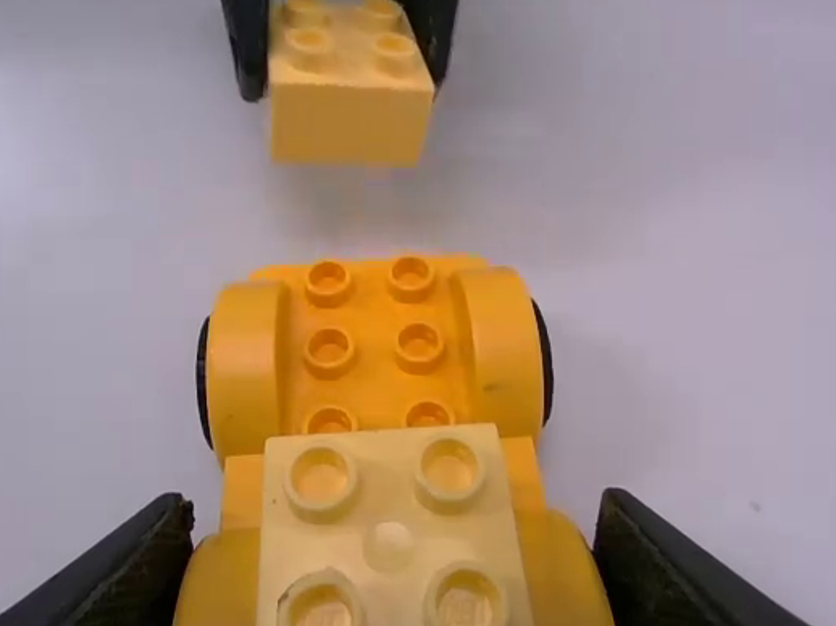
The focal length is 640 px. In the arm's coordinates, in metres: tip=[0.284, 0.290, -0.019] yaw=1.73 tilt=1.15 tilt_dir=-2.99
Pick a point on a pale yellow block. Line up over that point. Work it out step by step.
Pale yellow block: at (388, 550)
Going straight down, the gripper lands at: (397, 529)
Gap right in the image ≈ -0.001 m
Gap up in the image ≈ -0.009 m
Image right, in the arm's axes = (cos(yaw), sin(yaw)) = (cos(1.73), sin(1.73)) = (-0.159, 0.987)
Image up, in the arm's axes = (-sin(yaw), cos(yaw)) = (-0.987, -0.159)
Move = gap right * image right + gap up * image up = -0.001 * (-0.159, 0.987) + (-0.009) * (-0.987, -0.159) = (0.009, 0.000) m
New position = tip + move = (0.284, 0.290) + (0.009, 0.000) = (0.293, 0.290) m
Distance to move = sqrt(0.009^2 + 0.000^2) = 0.009 m
Already lined up (within 0.02 m)? 0.009 < 0.02, so yes
